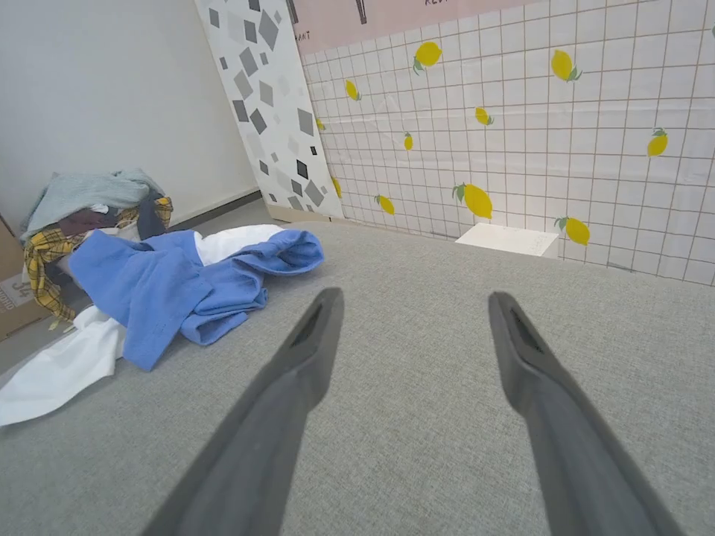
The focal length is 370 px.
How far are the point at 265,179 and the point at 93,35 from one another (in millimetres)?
907

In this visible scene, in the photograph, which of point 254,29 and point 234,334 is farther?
point 254,29

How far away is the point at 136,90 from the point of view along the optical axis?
174.9 centimetres

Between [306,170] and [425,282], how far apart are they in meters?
1.166

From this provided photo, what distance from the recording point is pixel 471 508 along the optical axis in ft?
0.573

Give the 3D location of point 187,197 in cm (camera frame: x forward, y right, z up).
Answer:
(200.4, -87.3, 36.4)

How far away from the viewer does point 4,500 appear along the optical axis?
0.269 metres

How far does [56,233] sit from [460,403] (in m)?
1.553

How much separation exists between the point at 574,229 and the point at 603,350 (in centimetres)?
67.8

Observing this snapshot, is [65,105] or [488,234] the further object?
[65,105]

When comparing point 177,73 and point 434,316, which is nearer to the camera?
point 434,316

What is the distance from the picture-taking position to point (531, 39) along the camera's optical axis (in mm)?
689

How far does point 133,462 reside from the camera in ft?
0.857

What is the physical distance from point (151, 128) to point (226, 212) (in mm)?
533

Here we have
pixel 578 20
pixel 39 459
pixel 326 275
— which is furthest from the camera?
pixel 578 20

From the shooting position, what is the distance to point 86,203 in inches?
53.28

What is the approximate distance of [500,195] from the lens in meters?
0.906

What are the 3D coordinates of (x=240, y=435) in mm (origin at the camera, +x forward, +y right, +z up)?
(66, -20, -29)

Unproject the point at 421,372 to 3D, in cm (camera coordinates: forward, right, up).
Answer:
(25.9, 4.6, -7.5)

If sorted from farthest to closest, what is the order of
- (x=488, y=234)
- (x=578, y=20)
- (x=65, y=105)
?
1. (x=65, y=105)
2. (x=488, y=234)
3. (x=578, y=20)

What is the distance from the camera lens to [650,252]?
0.708 metres

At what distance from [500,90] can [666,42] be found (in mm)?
313

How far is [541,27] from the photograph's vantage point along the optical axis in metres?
0.668
